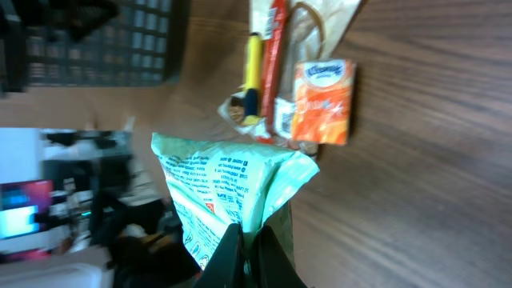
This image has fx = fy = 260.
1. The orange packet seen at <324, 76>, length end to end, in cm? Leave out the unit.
7.3
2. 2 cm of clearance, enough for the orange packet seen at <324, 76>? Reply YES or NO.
NO.
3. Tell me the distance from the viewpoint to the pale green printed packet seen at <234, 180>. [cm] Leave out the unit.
10.1
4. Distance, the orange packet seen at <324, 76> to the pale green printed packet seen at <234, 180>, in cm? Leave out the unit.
16.2
